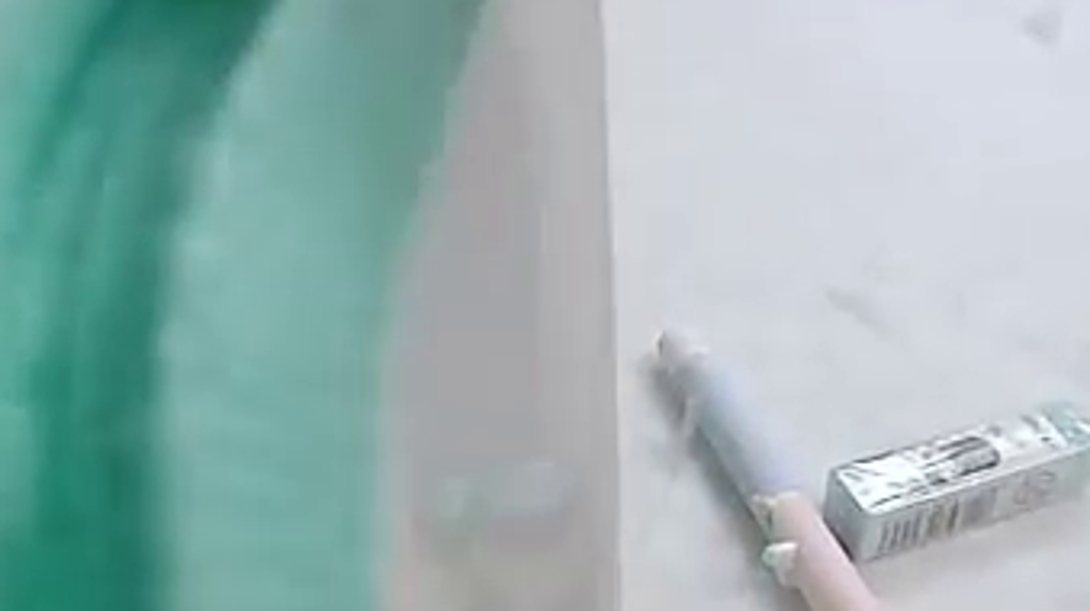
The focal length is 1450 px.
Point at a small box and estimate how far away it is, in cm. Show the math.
Pixel: (911, 496)
Endpoints: (951, 436), (976, 526)
Size in the image = √((976 - 951)² + (526 - 436)²) = 93 px
Actual size ≈ 2.0 cm
Distance from the camera = focal length · actual size / size in the image = 1450 · 2.0 / 93 = 31.2 cm
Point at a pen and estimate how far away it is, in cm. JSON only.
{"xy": [805, 554], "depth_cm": 30.8}
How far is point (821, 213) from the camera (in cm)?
40.4
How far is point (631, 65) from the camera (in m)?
0.47
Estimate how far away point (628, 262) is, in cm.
39.6
